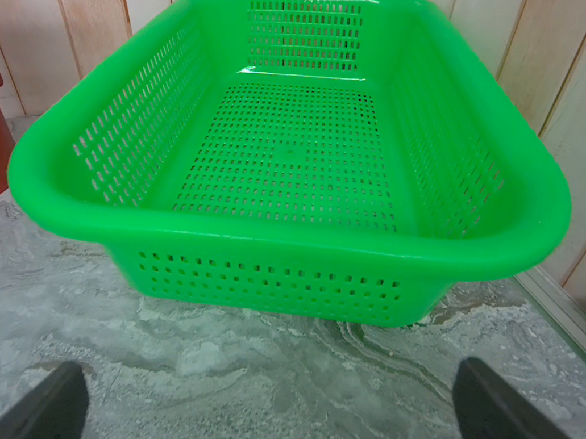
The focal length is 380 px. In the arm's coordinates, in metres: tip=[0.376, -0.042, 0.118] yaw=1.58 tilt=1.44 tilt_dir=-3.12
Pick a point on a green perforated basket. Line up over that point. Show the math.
Green perforated basket: at (295, 157)
Going straight down, the gripper lands: below the picture
Gap right in the picture: about 0.015 m
Gap up in the picture: about 0.243 m
Picture right, in the arm's axes = (cos(yaw), sin(yaw)) = (cos(1.58), sin(1.58)) = (-0.009, 1.000)
Picture up, in the arm's axes = (-sin(yaw), cos(yaw)) = (-1.000, -0.009)
Move = gap right * picture right + gap up * picture up = 0.015 * (-0.009, 1.000) + 0.243 * (-1.000, -0.009) = (-0.243, 0.013) m
Target = tip + move = (0.376, -0.042) + (-0.243, 0.013) = (0.133, -0.029) m
Distance to move = sqrt((-0.243)^2 + 0.013^2) = 0.243 m
Lined up before the move (within 0.02 m)? 0.243 >= 0.02, so no
